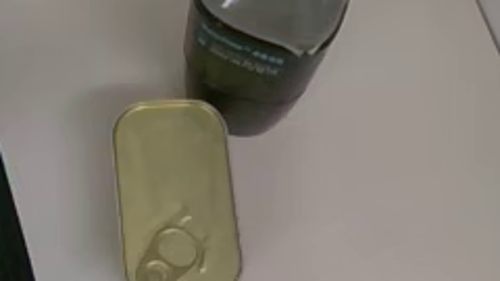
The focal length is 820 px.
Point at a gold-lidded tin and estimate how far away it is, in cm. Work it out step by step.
Pixel: (171, 142)
Edge pixels: (120, 210), (232, 199)
Size in pixels = sqrt((232 - 120)^2 + (210 - 199)^2) = 113 px
Physical size ≈ 5.3 cm
Depth = focal length * physical size / size in pixels = 820 * 5.3 / 113 = 38.5 cm
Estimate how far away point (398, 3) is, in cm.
51.0
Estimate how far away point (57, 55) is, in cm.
45.2
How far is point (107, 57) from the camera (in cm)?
45.7
